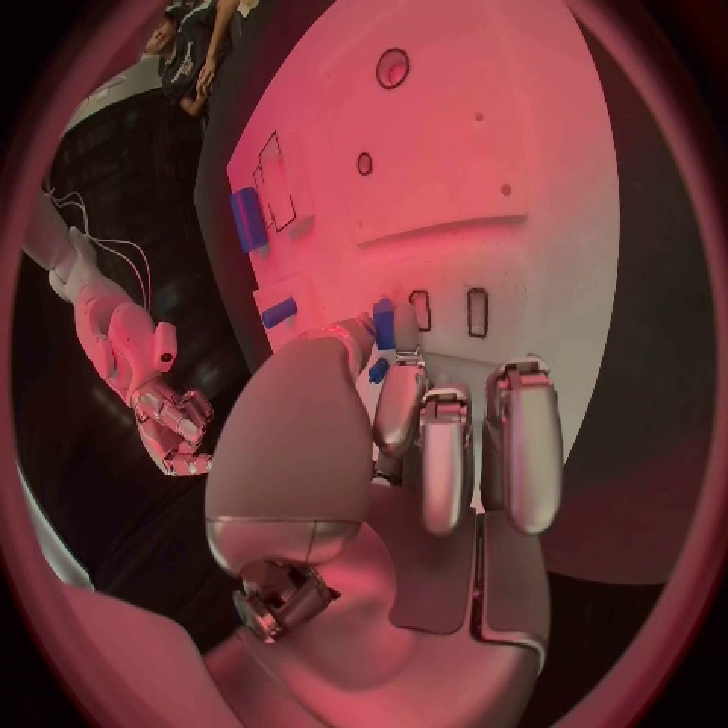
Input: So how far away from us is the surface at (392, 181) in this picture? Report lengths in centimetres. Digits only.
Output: 10.4
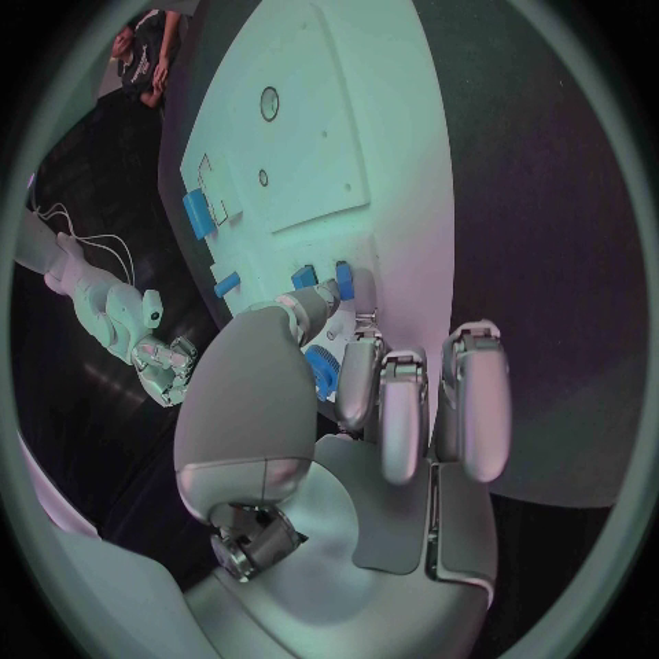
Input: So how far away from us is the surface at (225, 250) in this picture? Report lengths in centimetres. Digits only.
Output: 26.0
